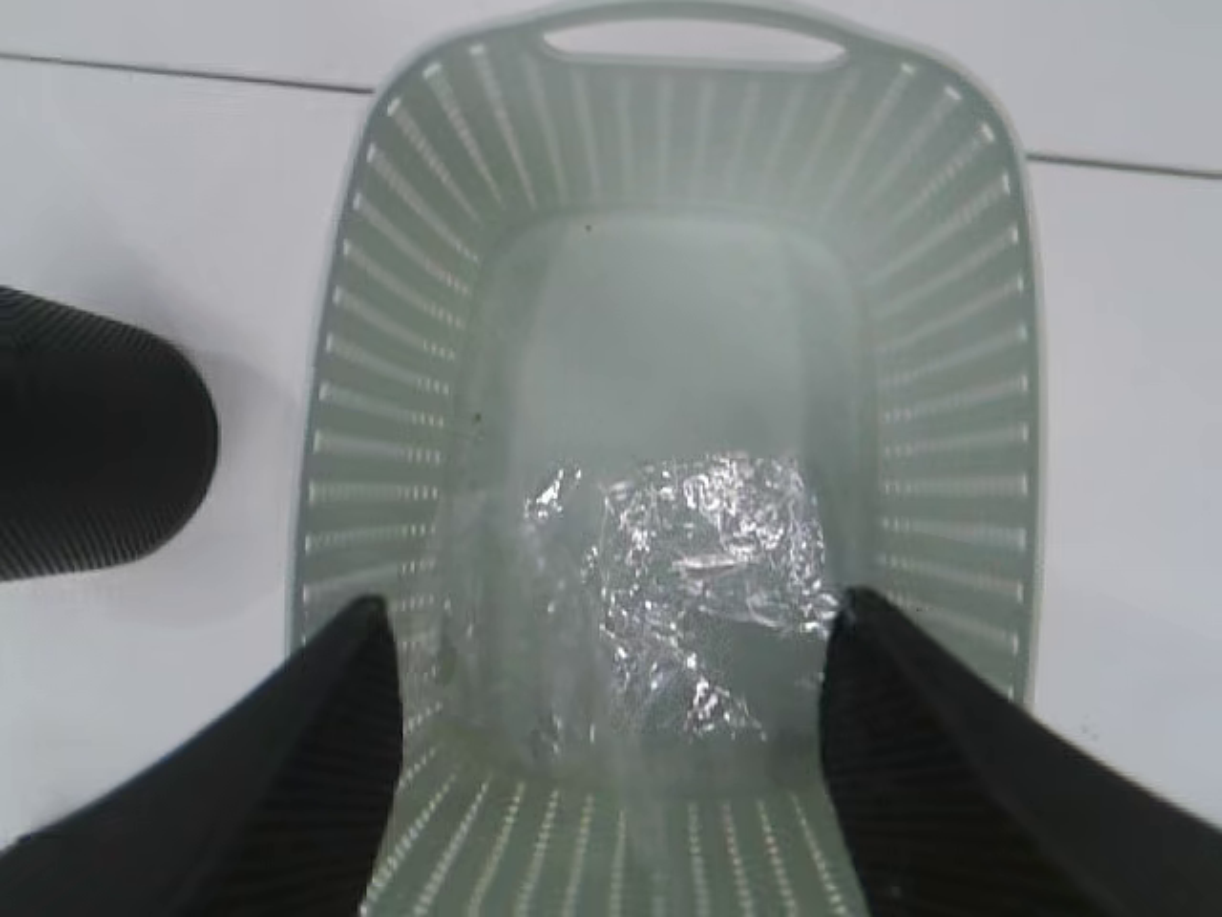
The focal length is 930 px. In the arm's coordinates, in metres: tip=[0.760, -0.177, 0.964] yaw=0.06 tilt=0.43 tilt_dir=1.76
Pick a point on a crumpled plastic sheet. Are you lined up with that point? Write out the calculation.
Crumpled plastic sheet: at (678, 575)
Where the gripper would land: (626, 505)
Offset right in the picture: about 0.016 m
Offset up in the picture: about -0.021 m
Picture right, in the arm's axes = (cos(yaw), sin(yaw)) = (cos(0.06), sin(0.06)) = (0.998, 0.060)
Picture up, in the arm's axes = (-sin(yaw), cos(yaw)) = (-0.060, 0.998)
Move = offset right * picture right + offset up * picture up = 0.016 * (0.998, 0.060) + (-0.021) * (-0.060, 0.998) = (0.017, -0.020) m
New position = tip + move = (0.760, -0.177) + (0.017, -0.020) = (0.777, -0.197) m
Length of the move = sqrt(0.017^2 + (-0.020)^2) = 0.026 m
Lined up (within 0.02 m)? 0.026 >= 0.02, so no
